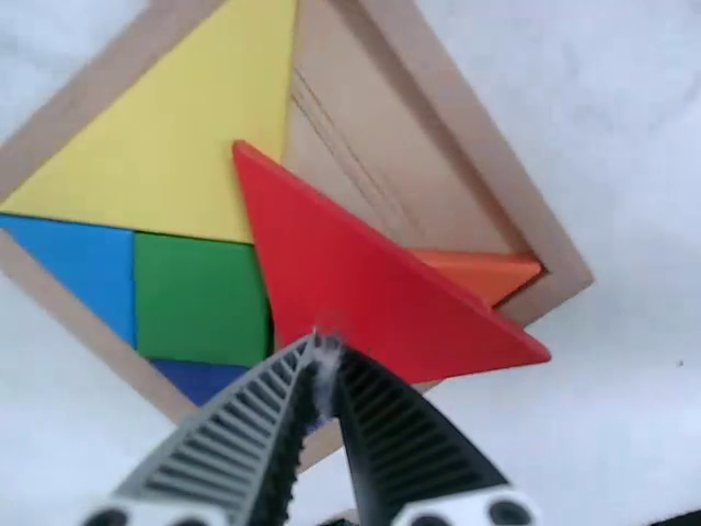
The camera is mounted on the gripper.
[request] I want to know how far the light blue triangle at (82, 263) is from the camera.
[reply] The depth is 13.0 cm.
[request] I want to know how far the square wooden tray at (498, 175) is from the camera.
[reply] The depth is 12.8 cm.
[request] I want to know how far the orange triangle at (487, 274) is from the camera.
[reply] The depth is 13.1 cm.
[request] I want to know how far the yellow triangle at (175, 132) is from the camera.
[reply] The depth is 12.0 cm.
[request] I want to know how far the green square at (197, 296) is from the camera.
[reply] The depth is 13.3 cm.
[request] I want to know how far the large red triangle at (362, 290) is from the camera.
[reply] The depth is 12.7 cm.
